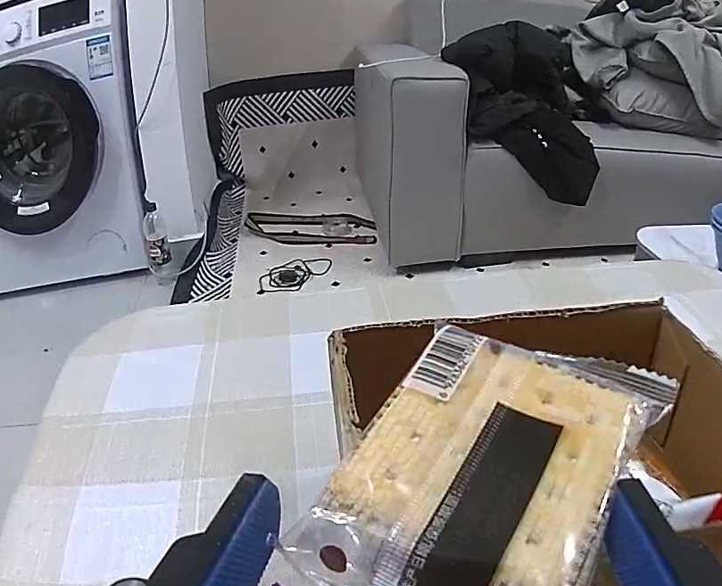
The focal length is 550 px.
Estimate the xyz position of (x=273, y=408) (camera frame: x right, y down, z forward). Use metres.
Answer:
(-0.080, 0.102, 0.481)

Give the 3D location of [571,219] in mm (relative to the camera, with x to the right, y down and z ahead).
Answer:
(703, -258, 1751)

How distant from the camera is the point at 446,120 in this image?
1.557 meters

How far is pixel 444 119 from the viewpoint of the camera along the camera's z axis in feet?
5.110

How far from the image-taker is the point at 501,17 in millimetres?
2023

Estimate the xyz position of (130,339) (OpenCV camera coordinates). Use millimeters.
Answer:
(-265, 48, 589)

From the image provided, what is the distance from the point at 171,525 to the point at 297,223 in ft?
6.069

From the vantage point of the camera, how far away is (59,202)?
1706 millimetres

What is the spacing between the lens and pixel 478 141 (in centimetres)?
166.7

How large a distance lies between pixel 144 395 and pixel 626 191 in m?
1.703

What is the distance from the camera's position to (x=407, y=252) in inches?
69.84

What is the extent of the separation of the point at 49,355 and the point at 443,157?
139.4 centimetres

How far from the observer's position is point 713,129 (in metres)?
1.774

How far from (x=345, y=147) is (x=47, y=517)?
7.272 ft

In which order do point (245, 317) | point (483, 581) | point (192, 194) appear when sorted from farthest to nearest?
point (192, 194) → point (245, 317) → point (483, 581)

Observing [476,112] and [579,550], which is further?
[476,112]

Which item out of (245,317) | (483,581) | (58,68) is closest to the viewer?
(483,581)

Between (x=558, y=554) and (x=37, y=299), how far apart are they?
7.286 feet

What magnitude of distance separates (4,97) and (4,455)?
45.53 inches

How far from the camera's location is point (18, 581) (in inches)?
12.40

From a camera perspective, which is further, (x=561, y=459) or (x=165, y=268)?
(x=165, y=268)

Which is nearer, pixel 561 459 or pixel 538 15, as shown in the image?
pixel 561 459

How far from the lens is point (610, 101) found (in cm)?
181.0
